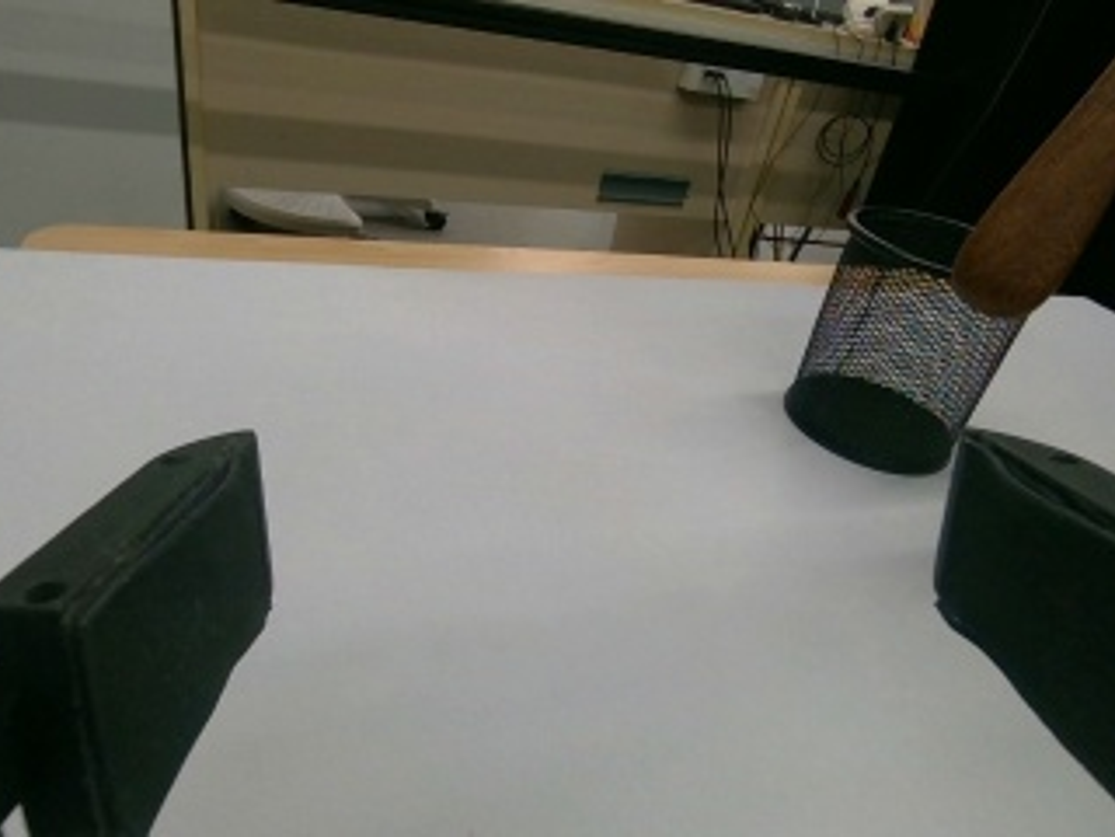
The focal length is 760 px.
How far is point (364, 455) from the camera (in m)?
0.290
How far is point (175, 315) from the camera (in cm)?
35.6
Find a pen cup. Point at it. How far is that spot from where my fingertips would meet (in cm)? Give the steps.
Where the fingertips would meet: pixel (589, 462), depth ~ 11.2 cm
Pen cup: pixel (907, 350), depth ~ 32.1 cm
Ahead = object depth - fingertip depth = 32.1 - 11.2 = 20.9 cm
Right of the fingertips ~ 15.6 cm
Down from the fingertips ~ -3.5 cm
Distance = sqrt(ahead**2 + right**2 + down**2) = sqrt(20.9**2 + 15.6**2 + (-3.5)**2) = 26.3 cm
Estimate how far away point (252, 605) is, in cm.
8.7
